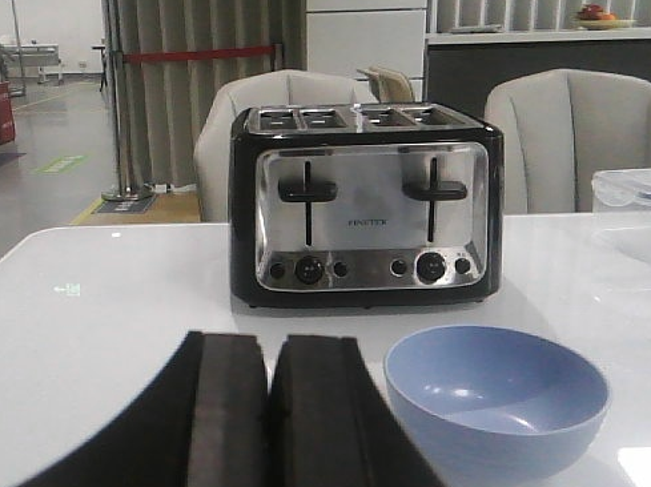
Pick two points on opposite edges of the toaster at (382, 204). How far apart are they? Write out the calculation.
Actual size ≈ 24.6 cm
Edge pixels: (231, 207), (501, 202)
Apparent size = √((501 - 231)² + (207 - 202)²) = 270 px
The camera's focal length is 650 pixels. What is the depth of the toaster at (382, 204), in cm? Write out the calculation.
Distance = focal length · actual size / apparent size = 650 · 24.6 / 270 = 59.2 cm
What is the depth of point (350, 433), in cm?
8.7
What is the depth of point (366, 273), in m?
0.600
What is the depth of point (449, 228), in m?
0.597
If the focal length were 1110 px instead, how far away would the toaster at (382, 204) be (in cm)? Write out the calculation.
Distance = focal length · actual size / apparent size = 1110 · 24.6 / 270 = 101.1 cm
